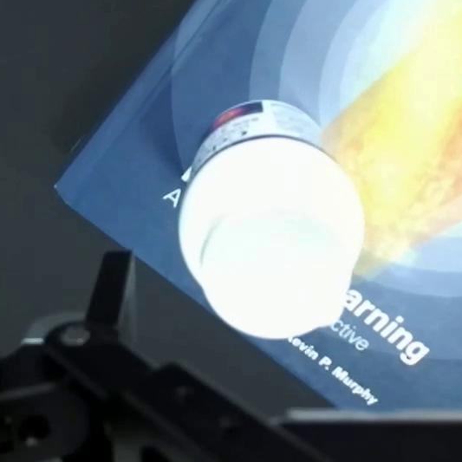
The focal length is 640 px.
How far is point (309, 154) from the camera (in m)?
0.187
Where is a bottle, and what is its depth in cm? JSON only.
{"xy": [273, 224], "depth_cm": 17.6}
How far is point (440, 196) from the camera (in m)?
0.261
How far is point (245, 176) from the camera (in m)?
0.184
